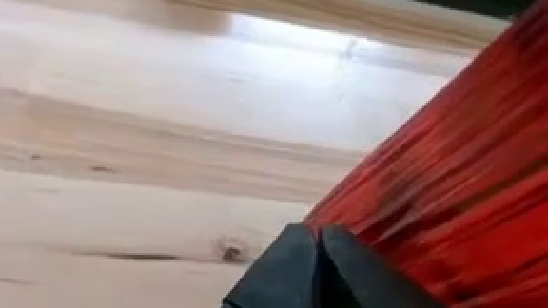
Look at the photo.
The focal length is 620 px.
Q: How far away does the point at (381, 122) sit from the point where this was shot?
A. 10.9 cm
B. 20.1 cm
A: B
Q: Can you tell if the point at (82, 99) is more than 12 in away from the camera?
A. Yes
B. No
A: B
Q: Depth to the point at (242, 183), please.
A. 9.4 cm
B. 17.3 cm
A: B
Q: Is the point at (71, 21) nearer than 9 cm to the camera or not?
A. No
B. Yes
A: A
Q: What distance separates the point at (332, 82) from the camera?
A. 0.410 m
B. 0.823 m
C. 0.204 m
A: C
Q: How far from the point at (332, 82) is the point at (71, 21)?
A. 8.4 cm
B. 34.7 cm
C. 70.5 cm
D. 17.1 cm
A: A
